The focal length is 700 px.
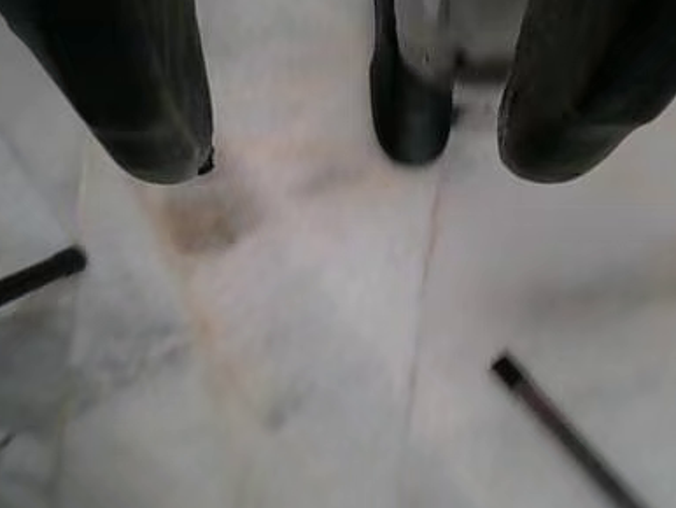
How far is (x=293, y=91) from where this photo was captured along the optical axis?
621 mm

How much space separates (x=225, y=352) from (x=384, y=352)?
0.15m

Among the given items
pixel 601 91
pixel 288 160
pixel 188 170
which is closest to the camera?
pixel 601 91

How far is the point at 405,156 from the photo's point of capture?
61.3 cm

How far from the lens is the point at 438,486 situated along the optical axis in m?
0.65

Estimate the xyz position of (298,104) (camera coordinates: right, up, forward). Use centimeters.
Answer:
(-3.6, 13.6, 62.2)

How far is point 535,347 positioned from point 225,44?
395 mm

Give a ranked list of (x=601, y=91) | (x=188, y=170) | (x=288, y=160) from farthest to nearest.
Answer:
(x=288, y=160) > (x=188, y=170) > (x=601, y=91)

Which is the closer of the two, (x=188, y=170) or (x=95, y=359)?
(x=188, y=170)

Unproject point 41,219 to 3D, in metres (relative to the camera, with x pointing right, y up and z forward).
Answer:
(-0.274, 0.032, 0.634)

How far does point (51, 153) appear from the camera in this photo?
24.79 inches

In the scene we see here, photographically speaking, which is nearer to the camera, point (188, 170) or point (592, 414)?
point (188, 170)

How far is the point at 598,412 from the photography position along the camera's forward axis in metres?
0.64

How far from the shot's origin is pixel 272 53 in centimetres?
61.7

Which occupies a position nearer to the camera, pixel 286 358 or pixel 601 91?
pixel 601 91

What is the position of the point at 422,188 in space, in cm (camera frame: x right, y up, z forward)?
(7.7, 6.0, 62.8)

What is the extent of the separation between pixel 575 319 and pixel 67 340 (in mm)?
469

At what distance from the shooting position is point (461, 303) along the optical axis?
2.085 ft

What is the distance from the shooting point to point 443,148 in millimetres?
624

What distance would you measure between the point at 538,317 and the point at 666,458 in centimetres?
17.9

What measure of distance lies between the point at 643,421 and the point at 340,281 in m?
0.31

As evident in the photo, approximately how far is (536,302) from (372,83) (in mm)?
249

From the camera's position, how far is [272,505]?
2.140 ft
